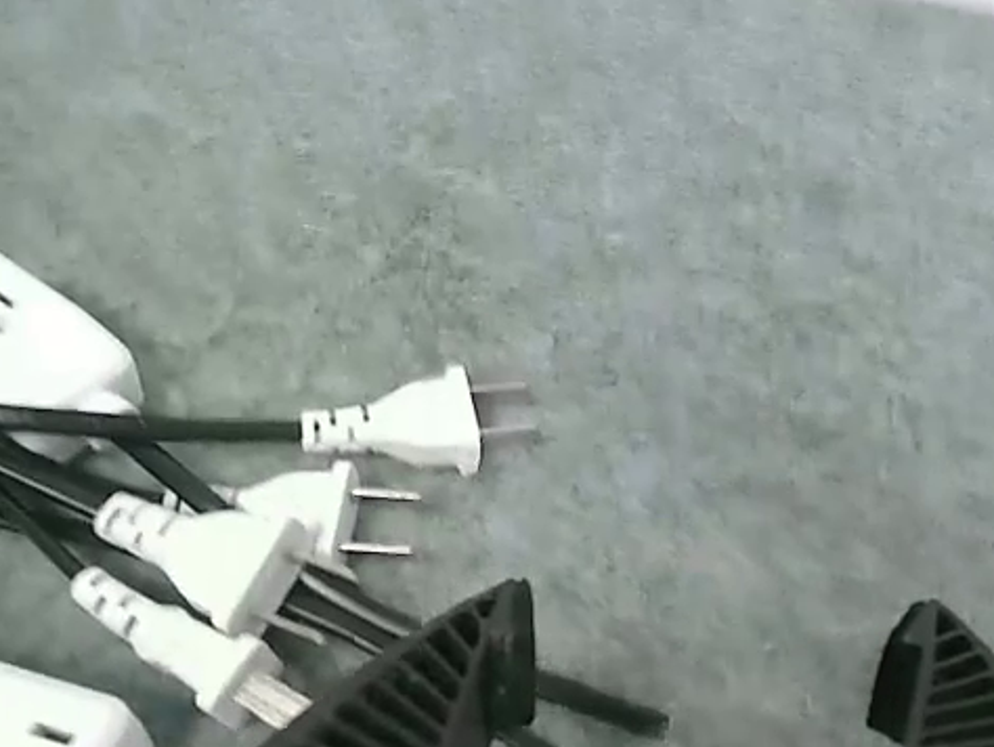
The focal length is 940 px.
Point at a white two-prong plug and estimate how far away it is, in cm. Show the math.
Pixel: (424, 424)
Edges: (411, 463), (424, 377)
Span in pixels = √((424 − 411)² + (463 − 377)²) = 87 px
True span ≈ 2.0 cm
Depth = focal length × true span ÷ span in pixels = 940 × 2.0 ÷ 87 = 21.6 cm
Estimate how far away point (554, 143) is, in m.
0.275
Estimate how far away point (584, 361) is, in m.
0.234
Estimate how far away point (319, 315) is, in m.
0.230
